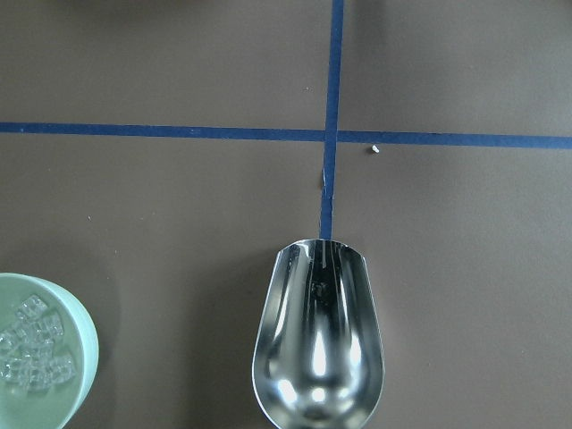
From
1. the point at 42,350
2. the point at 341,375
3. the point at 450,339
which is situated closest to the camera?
the point at 341,375

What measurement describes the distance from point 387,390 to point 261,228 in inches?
6.68

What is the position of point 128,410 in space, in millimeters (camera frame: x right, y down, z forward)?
(-138, 172, 359)

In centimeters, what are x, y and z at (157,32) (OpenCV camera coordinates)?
(-11.9, -16.6, 37.9)

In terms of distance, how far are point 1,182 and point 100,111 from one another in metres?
0.116

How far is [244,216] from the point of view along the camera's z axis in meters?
0.360

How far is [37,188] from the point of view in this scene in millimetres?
381

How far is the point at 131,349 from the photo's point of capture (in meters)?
0.363

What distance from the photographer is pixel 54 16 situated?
391 millimetres

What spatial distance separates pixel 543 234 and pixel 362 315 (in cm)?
16.2

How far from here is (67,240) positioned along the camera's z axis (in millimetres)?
375

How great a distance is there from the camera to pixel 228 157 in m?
0.364

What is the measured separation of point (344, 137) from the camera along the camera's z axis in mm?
355

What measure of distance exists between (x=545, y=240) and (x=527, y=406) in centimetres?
13.2

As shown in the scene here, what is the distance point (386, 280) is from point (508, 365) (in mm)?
116

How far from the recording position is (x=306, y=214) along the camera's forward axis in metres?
0.354

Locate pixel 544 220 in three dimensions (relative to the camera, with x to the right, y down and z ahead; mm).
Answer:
(208, 6, 334)

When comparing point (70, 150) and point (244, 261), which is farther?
point (70, 150)

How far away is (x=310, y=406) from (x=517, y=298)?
186mm

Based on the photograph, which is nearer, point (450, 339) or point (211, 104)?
point (450, 339)

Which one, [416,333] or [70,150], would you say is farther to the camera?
[70,150]

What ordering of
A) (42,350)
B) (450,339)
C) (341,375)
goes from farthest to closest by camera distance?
1. (42,350)
2. (450,339)
3. (341,375)

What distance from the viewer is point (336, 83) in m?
0.358
